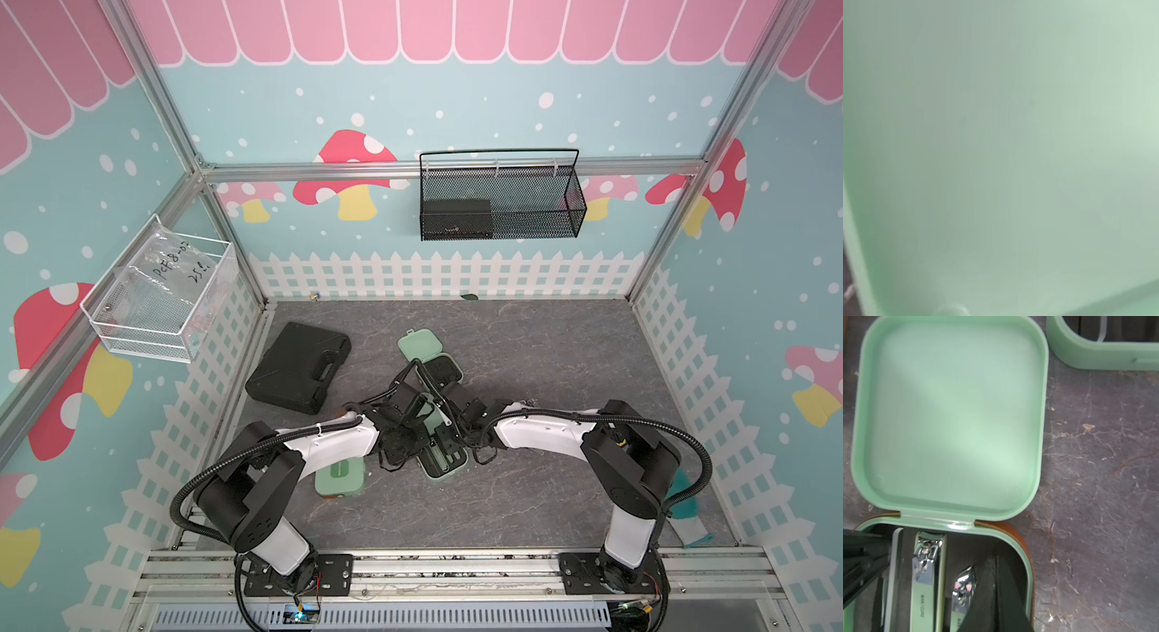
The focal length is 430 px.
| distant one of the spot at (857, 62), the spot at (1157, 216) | spot at (1157, 216) |
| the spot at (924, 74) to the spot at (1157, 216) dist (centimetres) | 5.7 |
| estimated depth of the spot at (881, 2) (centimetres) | 6.9 |
